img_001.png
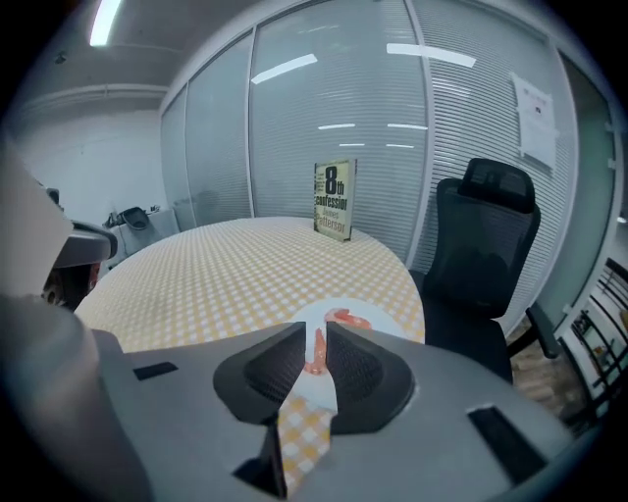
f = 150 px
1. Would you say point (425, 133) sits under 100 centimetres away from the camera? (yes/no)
Yes
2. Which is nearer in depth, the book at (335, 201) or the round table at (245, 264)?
The round table
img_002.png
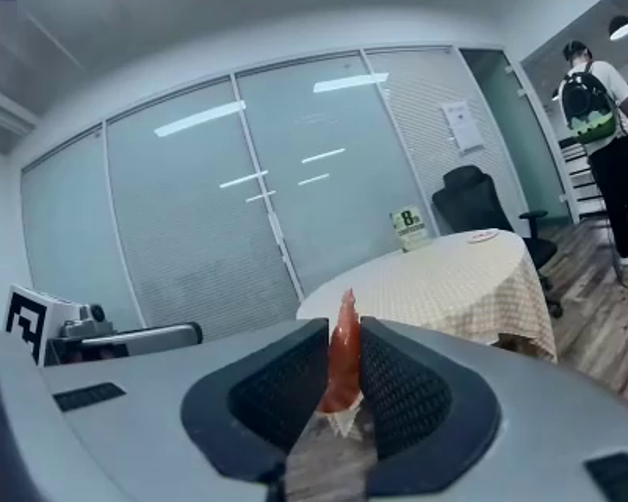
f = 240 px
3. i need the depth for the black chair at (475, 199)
148.8 centimetres
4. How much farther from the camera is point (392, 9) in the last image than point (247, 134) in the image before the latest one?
69.0 centimetres
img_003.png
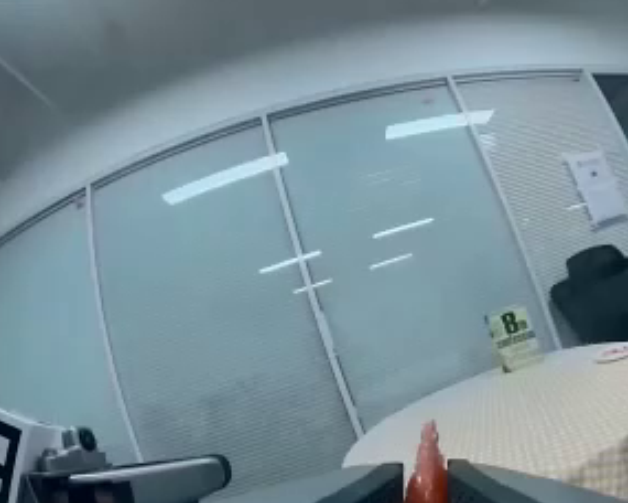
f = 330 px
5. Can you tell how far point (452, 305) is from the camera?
147.7 centimetres
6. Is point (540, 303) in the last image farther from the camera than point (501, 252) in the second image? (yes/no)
Yes
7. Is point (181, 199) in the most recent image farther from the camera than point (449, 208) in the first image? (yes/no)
Yes
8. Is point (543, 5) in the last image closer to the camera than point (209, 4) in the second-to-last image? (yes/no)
No
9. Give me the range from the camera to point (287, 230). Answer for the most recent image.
168.6 centimetres
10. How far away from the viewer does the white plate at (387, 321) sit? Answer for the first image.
18.4 centimetres
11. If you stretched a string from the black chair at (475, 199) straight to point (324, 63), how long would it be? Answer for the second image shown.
160.4 centimetres
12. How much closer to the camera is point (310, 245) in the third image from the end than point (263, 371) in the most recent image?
106.6 centimetres
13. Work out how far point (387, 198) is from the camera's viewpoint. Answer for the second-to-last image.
160.9 centimetres
